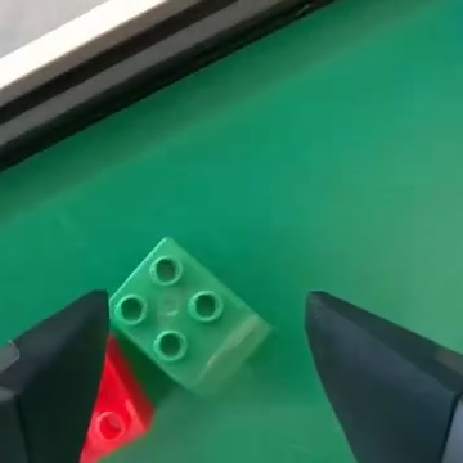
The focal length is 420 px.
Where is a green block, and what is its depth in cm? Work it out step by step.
Pixel: (174, 313)
Edge pixels: (131, 274), (240, 368)
Apparent size = sqrt((240 - 131)^2 + (368 - 274)^2) = 144 px
Real size ≈ 4.6 cm
Depth = focal length * real size / apparent size = 420 * 4.6 / 144 = 13.4 cm
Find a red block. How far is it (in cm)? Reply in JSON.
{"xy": [113, 410], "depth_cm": 13.0}
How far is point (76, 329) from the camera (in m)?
0.080
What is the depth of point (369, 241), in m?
0.144
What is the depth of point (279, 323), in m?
0.146
